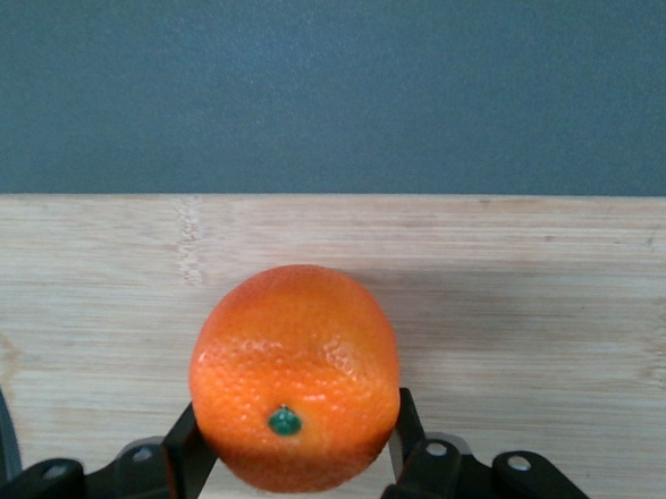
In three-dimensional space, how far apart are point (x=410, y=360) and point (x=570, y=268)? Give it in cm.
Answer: 6.8 centimetres
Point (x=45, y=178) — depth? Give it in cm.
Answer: 18.5 centimetres
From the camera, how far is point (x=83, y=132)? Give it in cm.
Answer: 18.1 centimetres
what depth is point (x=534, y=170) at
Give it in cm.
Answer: 16.9 centimetres
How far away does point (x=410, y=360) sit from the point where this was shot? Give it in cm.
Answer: 17.1 centimetres
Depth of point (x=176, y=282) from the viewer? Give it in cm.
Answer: 17.4 centimetres
